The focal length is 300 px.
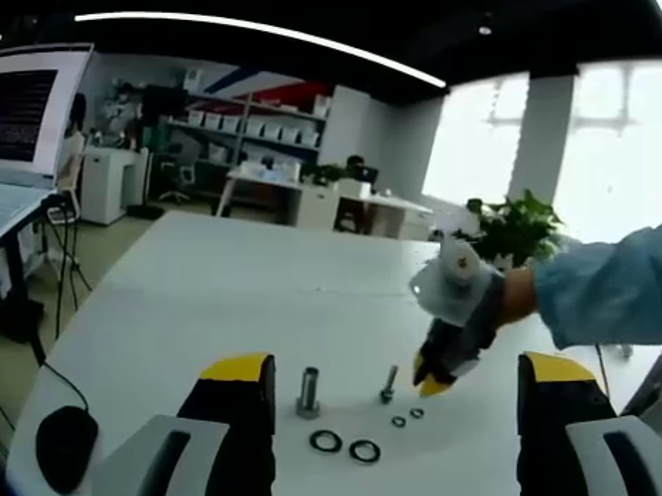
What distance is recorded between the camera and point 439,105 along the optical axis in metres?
4.36

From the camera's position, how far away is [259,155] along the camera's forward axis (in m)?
5.32

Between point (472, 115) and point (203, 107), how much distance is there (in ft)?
15.55

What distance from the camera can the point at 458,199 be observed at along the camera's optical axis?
3.79 meters

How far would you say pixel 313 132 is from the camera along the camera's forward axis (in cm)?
551.1

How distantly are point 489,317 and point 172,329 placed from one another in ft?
1.47

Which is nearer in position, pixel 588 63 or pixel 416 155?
pixel 588 63

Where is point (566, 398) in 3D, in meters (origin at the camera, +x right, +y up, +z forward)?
(0.066, -0.048, 0.060)

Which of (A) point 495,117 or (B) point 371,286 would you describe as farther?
(A) point 495,117

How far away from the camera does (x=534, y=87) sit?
2.47 metres

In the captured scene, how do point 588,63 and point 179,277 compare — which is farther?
point 588,63

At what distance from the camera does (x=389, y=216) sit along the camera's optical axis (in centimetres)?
361.6

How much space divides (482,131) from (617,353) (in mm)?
3708

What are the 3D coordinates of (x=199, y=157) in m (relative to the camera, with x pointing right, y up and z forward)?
(-2.499, 1.587, 5.015)

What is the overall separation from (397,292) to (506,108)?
354.0 cm

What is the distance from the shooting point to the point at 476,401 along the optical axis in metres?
0.37

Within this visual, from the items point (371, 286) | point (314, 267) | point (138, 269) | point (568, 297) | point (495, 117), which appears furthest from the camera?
point (495, 117)

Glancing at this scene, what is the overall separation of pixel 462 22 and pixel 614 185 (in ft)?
7.90

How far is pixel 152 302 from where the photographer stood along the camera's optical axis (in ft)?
1.56

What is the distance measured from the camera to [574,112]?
2.00 m

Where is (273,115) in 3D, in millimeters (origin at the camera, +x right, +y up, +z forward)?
(-1184, 2457, 5279)

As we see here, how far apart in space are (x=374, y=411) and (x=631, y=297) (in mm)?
321

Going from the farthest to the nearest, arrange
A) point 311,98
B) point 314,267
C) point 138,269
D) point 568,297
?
point 311,98 > point 314,267 > point 138,269 > point 568,297
